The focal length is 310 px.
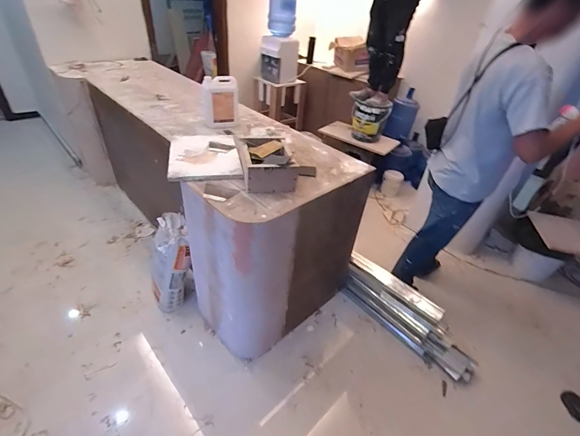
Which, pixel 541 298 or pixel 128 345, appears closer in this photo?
pixel 128 345

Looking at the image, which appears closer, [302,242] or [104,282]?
[302,242]

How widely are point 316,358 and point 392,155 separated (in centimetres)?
183.5

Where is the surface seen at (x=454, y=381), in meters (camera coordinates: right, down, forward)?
(0.814, 0.809, 1.511)

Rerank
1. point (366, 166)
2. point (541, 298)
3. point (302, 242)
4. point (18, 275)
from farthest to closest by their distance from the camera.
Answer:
point (541, 298), point (18, 275), point (366, 166), point (302, 242)

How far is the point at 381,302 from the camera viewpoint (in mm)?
1730

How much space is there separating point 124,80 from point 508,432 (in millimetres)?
2956

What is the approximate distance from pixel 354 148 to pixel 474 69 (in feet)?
4.882

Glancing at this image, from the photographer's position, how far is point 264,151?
1.231 metres

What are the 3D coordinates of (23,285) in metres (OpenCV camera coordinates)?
(-1.515, 0.381, 1.733)

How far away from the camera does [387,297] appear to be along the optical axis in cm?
171.8

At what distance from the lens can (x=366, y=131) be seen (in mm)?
2518

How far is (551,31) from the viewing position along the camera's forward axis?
3.683 ft

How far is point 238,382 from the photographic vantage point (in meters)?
1.459

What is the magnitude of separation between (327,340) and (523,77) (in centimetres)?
144.8

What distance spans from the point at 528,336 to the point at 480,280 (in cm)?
40.7

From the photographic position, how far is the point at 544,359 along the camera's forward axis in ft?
5.766

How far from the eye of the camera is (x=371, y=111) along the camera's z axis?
8.146ft

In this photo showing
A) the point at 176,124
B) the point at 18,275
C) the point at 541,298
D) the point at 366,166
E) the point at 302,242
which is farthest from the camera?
the point at 541,298

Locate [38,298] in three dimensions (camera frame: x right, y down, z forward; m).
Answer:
(-1.413, 0.455, 1.718)

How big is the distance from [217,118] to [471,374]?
1851 mm

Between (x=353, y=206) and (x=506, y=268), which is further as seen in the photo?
(x=506, y=268)

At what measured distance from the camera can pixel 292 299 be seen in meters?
1.442
